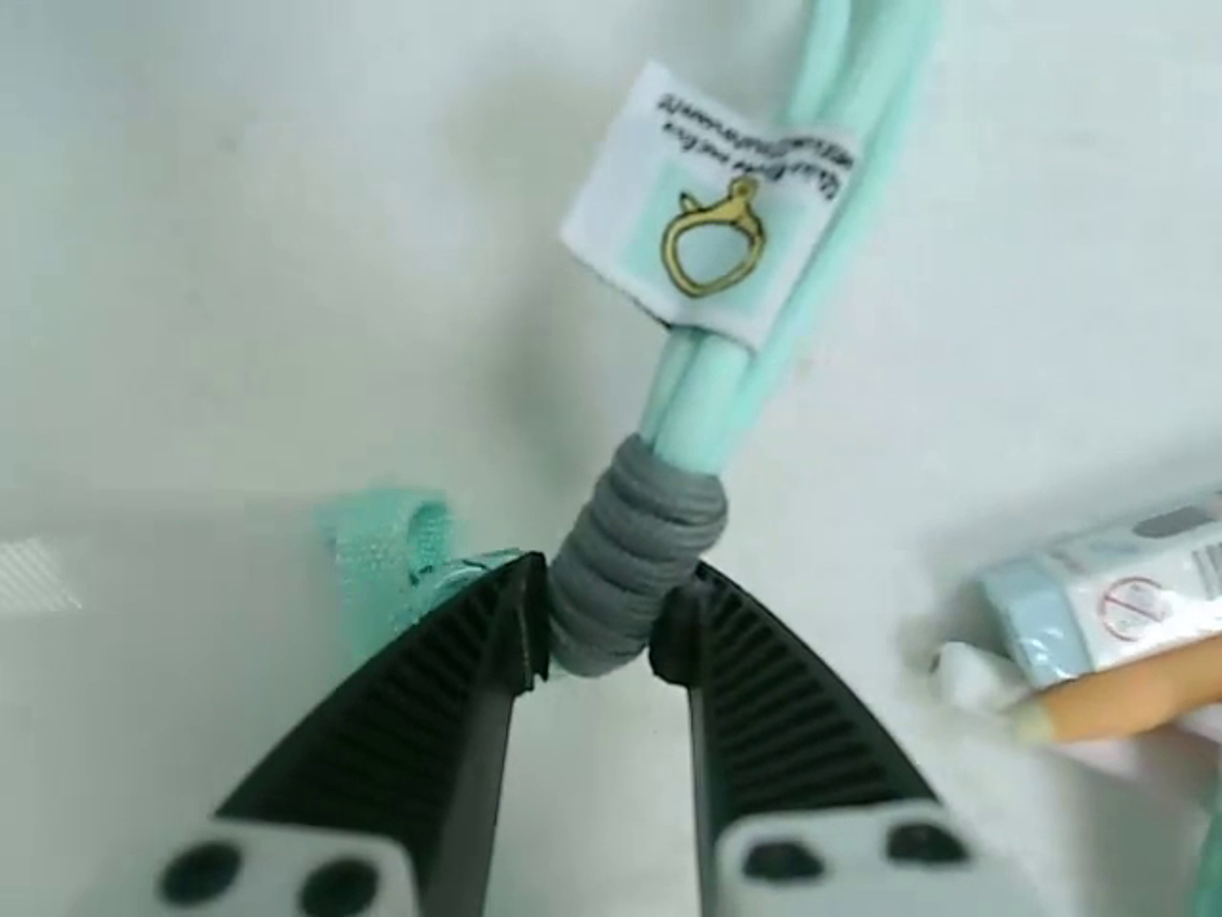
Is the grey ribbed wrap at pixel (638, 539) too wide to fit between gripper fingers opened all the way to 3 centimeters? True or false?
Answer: false
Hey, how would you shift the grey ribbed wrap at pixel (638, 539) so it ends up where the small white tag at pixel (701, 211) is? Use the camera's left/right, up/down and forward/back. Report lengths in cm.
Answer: 0.8 centimeters to the right, 4.5 centimeters up and 0.3 centimeters back
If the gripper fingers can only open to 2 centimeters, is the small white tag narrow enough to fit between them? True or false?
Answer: false
